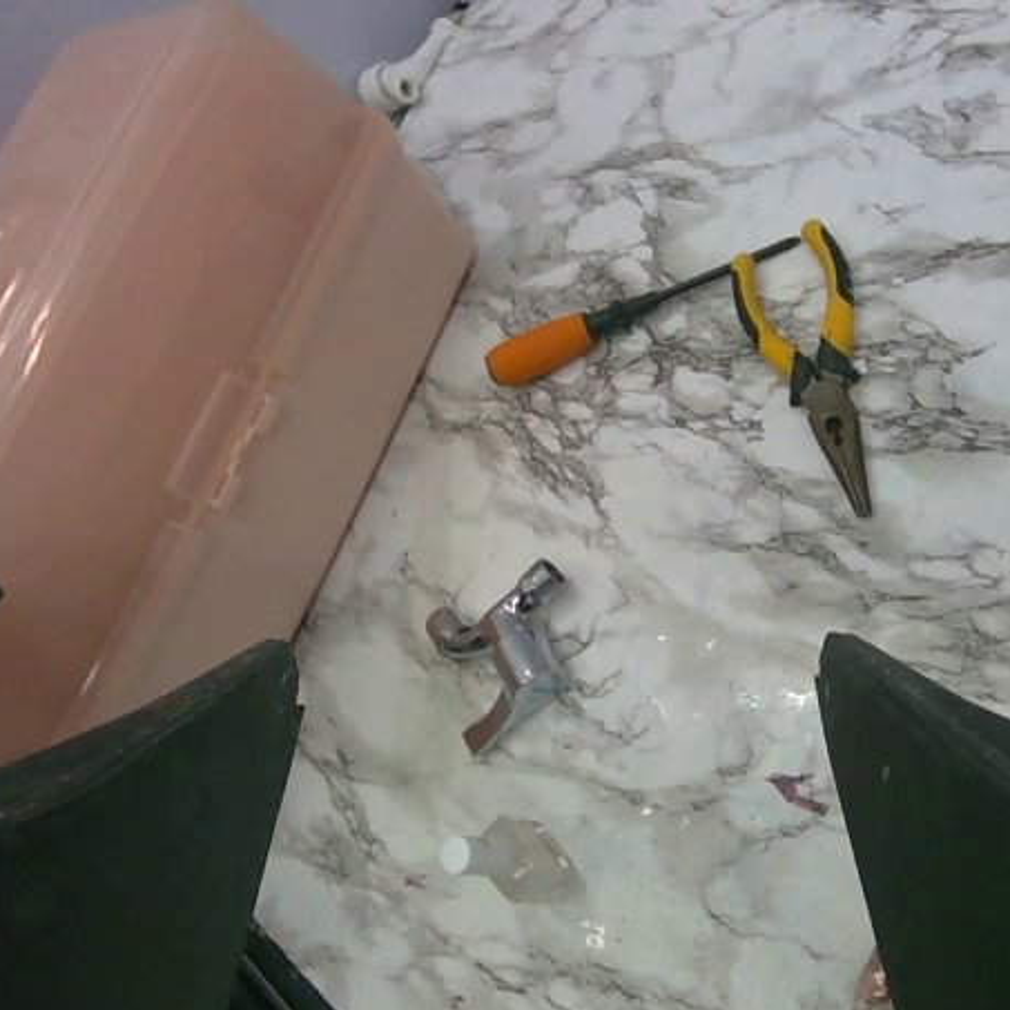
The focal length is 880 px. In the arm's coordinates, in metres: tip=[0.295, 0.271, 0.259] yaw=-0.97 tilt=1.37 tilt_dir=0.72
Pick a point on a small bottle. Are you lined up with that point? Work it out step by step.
Small bottle: pixel (525, 859)
Where the gripper would land if lowered vertically: (894, 832)
Gap right in the picture ≈ -0.151 m
Gap up in the picture ≈ -0.002 m
Picture right, in the arm's axes = (cos(yaw), sin(yaw)) = (cos(-0.97), sin(-0.97)) = (0.565, -0.825)
Picture up, in the arm's axes = (-sin(yaw), cos(yaw)) = (0.825, 0.565)
Move = gap right × picture right + gap up × picture up = -0.151 × (0.565, -0.825) + (-0.002) × (0.825, 0.565) = (-0.087, 0.123) m
New position = tip + move = (0.295, 0.271) + (-0.087, 0.123) = (0.208, 0.394) m
Length of the move = √((-0.087)² + 0.123²) = 0.151 m
Lined up (within 0.02 m)? 0.151 ≥ 0.02, so no
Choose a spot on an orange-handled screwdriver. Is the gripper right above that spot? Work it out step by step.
Orange-handled screwdriver: pixel (549, 346)
Where the gripper would land if lowered vertically: (894, 832)
Gap right in the picture ≈ -0.140 m
Gap up in the picture ≈ 0.272 m
Picture right, in the arm's axes = (cos(yaw), sin(yaw)) = (cos(-0.97), sin(-0.97)) = (0.565, -0.825)
Picture up, in the arm's axes = (-sin(yaw), cos(yaw)) = (0.825, 0.565)
Move = gap right × picture right + gap up × picture up = -0.140 × (0.565, -0.825) + 0.272 × (0.825, 0.565) = (0.145, 0.269) m
New position = tip + move = (0.295, 0.271) + (0.145, 0.269) = (0.440, 0.540) m
Length of the move = √(0.145² + 0.269²) = 0.306 m
Lined up (within 0.02 m)? 0.306 ≥ 0.02, so no
